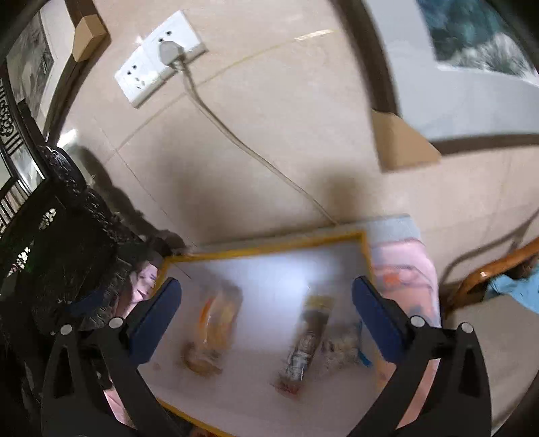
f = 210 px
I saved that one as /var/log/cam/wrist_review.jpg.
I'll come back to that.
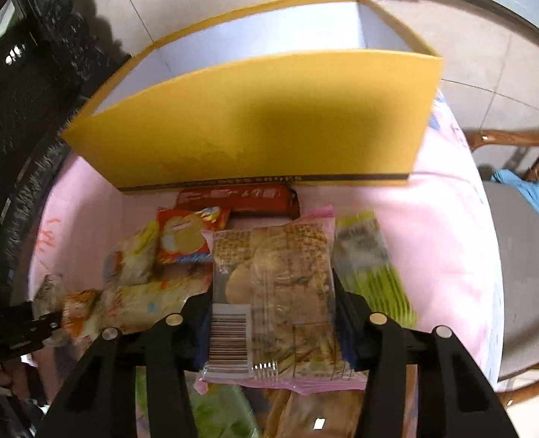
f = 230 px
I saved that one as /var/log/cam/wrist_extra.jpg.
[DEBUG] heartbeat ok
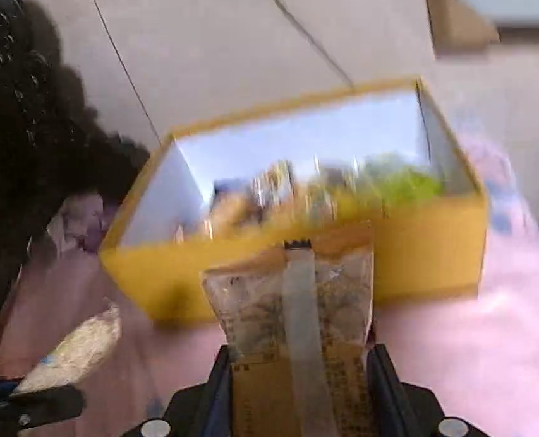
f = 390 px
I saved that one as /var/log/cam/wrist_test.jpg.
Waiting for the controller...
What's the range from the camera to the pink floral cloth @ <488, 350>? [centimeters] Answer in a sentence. The pink floral cloth @ <488, 350> has a depth from the camera of 26.7 cm.
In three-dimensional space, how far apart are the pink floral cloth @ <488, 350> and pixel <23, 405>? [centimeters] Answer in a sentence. Measured in 3D, the distance from the pink floral cloth @ <488, 350> to pixel <23, 405> is 32.6 cm.
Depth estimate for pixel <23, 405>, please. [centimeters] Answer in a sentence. The camera is separated from pixel <23, 405> by 15.0 cm.
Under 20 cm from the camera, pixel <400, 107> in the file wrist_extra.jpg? yep
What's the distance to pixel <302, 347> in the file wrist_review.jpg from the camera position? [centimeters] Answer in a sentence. Pixel <302, 347> in the file wrist_review.jpg appears at a camera distance of 24.1 cm.
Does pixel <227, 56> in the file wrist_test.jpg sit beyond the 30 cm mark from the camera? yep
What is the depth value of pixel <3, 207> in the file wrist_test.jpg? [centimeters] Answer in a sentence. Seen from the camera, pixel <3, 207> in the file wrist_test.jpg lies at a depth of 53.7 cm.
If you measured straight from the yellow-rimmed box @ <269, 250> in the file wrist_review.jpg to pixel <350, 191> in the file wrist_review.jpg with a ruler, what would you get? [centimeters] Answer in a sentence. The segment joining the yellow-rimmed box @ <269, 250> in the file wrist_review.jpg and pixel <350, 191> in the file wrist_review.jpg has a length of 17.7 cm.
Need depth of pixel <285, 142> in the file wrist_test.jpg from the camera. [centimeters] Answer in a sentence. Seen from the camera, pixel <285, 142> in the file wrist_test.jpg lies at a depth of 48.4 cm.
